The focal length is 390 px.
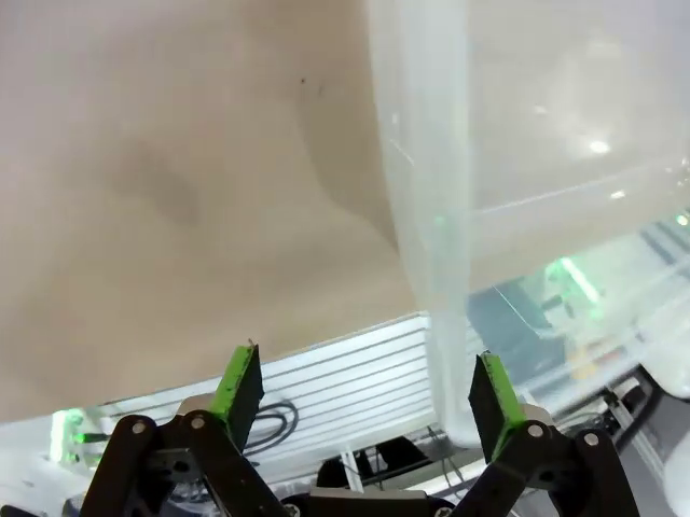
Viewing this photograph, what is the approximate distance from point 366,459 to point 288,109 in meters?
0.67

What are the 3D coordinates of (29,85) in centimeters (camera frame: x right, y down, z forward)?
(-13.1, -7.4, 11.1)

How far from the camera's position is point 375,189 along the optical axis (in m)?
0.19

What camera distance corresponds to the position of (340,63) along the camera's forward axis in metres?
0.15

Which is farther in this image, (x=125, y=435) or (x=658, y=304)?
(x=658, y=304)

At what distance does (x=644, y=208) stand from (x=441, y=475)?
1.849ft

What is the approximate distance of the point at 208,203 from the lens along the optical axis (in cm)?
16.9

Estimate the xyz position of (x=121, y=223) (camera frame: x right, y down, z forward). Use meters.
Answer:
(-0.104, -0.019, 0.161)

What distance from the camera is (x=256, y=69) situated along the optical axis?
0.461ft

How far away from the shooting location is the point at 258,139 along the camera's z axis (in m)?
0.16

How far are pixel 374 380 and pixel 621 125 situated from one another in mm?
438

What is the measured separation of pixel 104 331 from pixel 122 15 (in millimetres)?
166

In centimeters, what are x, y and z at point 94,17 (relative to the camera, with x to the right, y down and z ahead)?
(-9.7, -9.6, 10.7)

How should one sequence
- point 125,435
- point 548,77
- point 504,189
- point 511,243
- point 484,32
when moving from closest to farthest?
point 125,435
point 484,32
point 548,77
point 504,189
point 511,243

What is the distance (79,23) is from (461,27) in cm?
16.3

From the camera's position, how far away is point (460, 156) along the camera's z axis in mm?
188

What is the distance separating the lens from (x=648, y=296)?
337mm

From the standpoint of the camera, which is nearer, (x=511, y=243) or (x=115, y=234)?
(x=115, y=234)

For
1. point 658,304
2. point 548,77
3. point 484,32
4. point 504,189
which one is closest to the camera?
point 484,32

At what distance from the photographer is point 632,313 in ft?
1.14

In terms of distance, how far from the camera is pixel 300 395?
504 mm

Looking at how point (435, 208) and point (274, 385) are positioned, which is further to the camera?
point (274, 385)

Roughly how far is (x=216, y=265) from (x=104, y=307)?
0.231 feet
